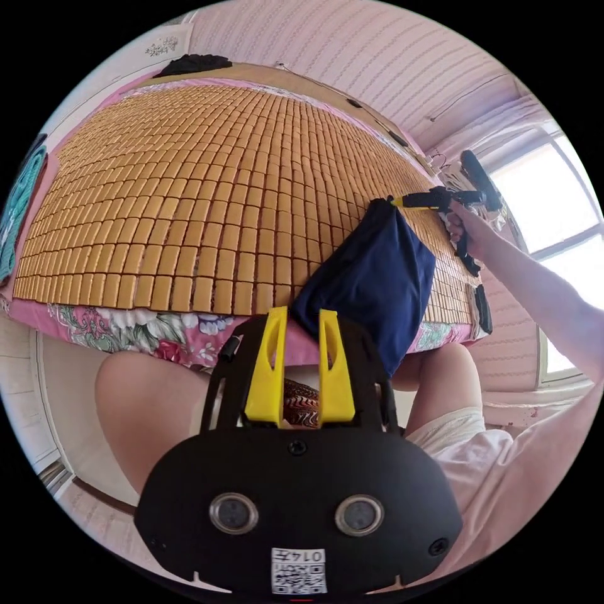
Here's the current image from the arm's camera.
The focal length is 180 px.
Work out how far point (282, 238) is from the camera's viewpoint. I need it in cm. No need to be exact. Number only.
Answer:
27
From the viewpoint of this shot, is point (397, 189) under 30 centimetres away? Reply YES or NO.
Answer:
NO
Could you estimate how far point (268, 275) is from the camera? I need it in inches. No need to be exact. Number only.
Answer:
10
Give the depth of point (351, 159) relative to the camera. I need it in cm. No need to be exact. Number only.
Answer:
43
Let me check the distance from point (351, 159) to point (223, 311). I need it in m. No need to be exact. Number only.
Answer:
0.58
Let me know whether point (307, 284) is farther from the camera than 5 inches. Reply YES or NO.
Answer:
YES
